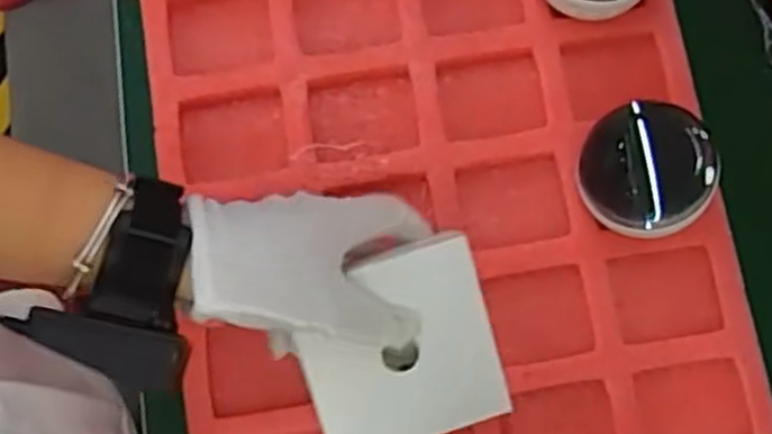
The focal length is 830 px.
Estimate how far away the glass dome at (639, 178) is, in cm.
47.3
